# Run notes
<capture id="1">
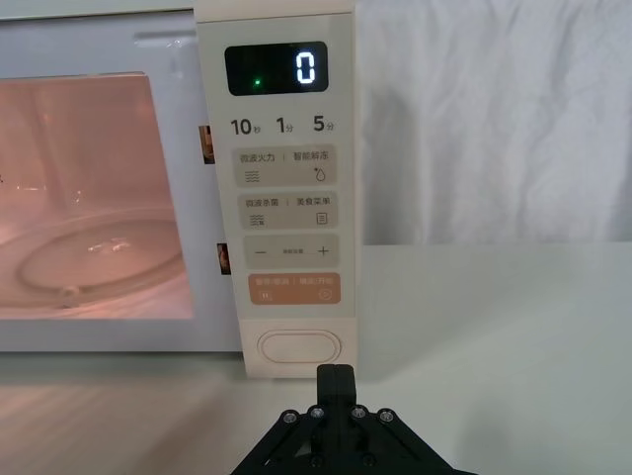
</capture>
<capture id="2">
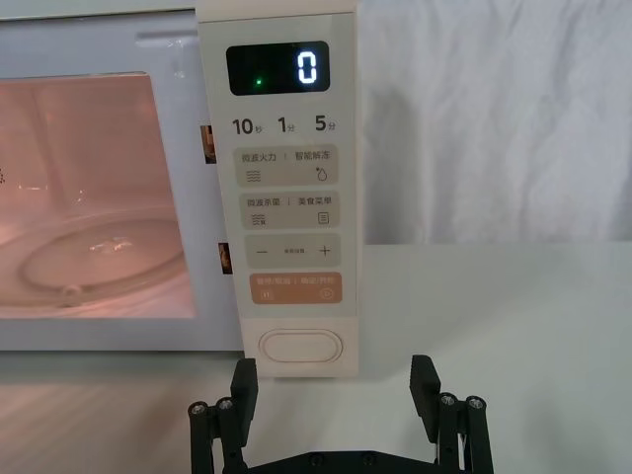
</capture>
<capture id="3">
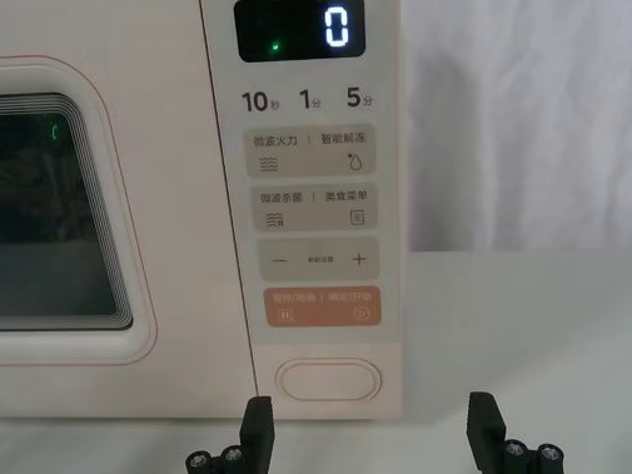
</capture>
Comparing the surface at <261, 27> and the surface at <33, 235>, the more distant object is the surface at <33, 235>.
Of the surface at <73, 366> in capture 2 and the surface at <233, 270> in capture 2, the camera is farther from the surface at <73, 366> in capture 2.
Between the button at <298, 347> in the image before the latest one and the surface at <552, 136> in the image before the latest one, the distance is 19 inches.
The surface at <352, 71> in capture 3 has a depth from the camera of 8 inches.
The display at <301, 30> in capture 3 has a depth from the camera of 8 inches.
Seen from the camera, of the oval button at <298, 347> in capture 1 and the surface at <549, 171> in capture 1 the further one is the surface at <549, 171> in capture 1.
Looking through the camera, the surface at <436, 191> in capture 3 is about 23 inches away.
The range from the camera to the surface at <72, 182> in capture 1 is 21 inches.
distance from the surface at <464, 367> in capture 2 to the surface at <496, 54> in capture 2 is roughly 16 inches
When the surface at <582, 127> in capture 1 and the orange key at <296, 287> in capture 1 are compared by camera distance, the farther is the surface at <582, 127> in capture 1.
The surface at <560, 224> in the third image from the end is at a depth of 23 inches.
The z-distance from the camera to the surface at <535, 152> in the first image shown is 21 inches.
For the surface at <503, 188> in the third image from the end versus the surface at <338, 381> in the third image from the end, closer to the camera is the surface at <338, 381> in the third image from the end.
